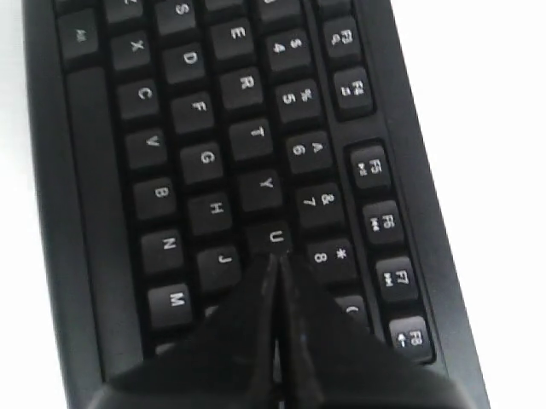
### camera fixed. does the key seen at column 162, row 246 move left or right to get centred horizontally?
right

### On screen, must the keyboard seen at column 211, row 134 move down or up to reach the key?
down

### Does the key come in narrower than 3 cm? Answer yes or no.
yes

